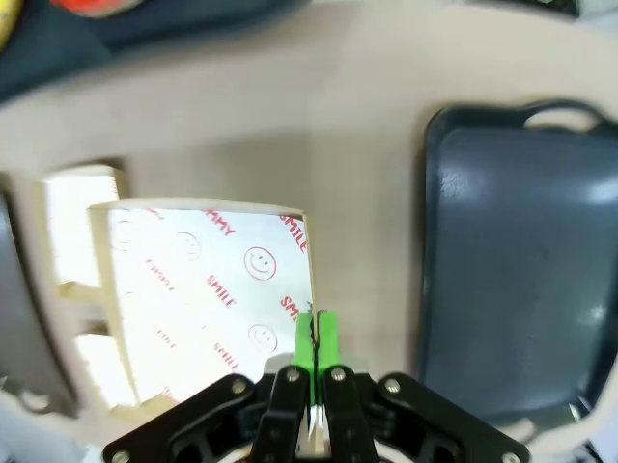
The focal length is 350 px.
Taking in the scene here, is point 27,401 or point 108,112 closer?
point 108,112

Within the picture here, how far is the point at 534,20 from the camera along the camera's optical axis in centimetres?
23.6

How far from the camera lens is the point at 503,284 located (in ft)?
1.020

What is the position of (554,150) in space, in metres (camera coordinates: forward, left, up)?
(0.268, -0.231, 0.084)

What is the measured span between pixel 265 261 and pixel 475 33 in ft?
0.899

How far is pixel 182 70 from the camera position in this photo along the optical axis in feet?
0.924

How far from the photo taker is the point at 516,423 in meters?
0.368

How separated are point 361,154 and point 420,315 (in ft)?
0.543

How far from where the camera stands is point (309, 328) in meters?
0.136

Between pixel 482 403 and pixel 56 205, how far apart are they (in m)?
0.561

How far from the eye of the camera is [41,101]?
0.976 feet

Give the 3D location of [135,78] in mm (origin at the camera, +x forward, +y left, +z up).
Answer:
(286, 169, 156)

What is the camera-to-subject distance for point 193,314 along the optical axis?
160mm

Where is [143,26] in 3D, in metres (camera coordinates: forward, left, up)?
(0.269, 0.162, 0.207)

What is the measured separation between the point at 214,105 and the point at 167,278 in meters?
0.191

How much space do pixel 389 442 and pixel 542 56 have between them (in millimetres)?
341

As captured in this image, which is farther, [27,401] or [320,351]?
[27,401]

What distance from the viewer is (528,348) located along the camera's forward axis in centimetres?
33.2

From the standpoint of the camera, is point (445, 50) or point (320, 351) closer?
point (320, 351)

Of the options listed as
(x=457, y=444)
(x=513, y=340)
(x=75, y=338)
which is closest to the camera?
(x=457, y=444)

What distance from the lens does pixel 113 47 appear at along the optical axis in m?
0.276

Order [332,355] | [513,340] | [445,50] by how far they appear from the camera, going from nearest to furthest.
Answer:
[332,355] → [445,50] → [513,340]

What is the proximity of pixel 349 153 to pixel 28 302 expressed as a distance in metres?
0.471
